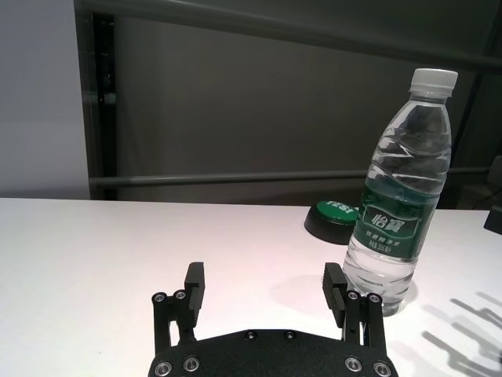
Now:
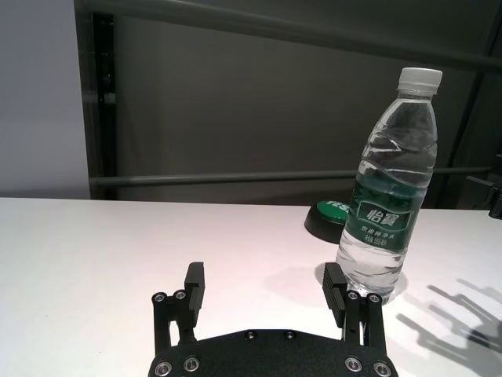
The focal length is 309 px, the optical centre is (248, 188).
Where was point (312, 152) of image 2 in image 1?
[313, 153]
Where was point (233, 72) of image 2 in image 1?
[234, 72]
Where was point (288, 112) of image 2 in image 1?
[288, 112]
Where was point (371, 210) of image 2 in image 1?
[376, 214]
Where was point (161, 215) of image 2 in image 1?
[162, 218]
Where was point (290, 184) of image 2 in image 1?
[290, 185]
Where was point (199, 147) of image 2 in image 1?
[199, 147]
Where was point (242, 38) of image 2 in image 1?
[243, 38]
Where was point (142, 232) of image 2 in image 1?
[143, 235]
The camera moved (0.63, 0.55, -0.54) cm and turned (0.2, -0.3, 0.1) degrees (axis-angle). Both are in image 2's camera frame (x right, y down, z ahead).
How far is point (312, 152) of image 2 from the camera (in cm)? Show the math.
Match in image 1: (313, 153)
Lens distortion: small
With the camera's turn undone = (313, 153) rotated by (-0.2, 0.3, -0.1) degrees = (315, 154)
Disparity in x = 315 - 312 = 3 px, too small to triangulate
Estimated depth ≈ 105.8 cm
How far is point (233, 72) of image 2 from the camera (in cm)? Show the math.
Match in image 1: (234, 72)
Lens distortion: small
With the camera's turn undone = (234, 72) rotated by (-0.2, 0.3, -0.1) degrees = (235, 73)
Disparity in x = 235 - 233 = 2 px, too small to triangulate
Estimated depth ≈ 86.9 cm
